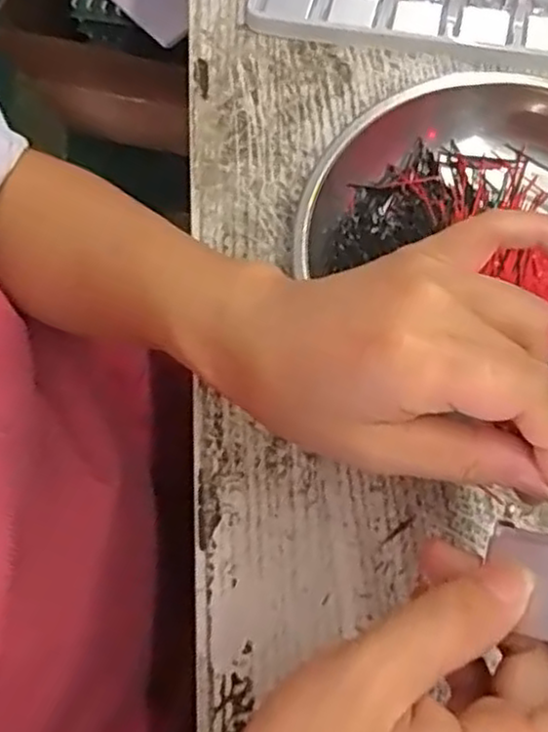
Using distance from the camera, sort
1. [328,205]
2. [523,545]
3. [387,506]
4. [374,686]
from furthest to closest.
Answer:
[328,205], [387,506], [523,545], [374,686]

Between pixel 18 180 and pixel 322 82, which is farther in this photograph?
pixel 322 82

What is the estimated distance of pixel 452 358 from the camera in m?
0.205

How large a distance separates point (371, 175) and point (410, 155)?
25 mm

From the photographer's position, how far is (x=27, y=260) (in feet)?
1.106

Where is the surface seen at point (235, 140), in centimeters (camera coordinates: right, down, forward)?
(-2.1, -12.3, 38.3)

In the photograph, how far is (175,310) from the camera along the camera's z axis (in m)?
0.277

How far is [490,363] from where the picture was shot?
0.664ft

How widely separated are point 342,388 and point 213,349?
0.215 feet

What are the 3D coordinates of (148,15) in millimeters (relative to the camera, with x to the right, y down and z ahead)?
(-149, -413, 819)

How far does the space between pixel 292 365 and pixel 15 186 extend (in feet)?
0.605

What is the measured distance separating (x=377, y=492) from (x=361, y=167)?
156mm

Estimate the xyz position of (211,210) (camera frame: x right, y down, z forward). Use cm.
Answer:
(-3.2, -8.2, 37.3)

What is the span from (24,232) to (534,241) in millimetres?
227

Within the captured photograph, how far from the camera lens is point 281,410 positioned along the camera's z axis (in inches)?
9.42

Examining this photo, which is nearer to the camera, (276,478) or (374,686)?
(374,686)

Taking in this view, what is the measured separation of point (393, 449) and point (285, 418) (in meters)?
0.037

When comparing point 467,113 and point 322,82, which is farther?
point 322,82

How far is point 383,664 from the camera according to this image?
0.679 ft

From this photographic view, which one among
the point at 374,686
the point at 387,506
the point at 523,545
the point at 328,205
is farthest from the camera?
the point at 328,205

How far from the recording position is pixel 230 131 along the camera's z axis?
1.264ft

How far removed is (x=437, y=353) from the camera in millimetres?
205

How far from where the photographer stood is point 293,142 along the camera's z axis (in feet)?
1.241
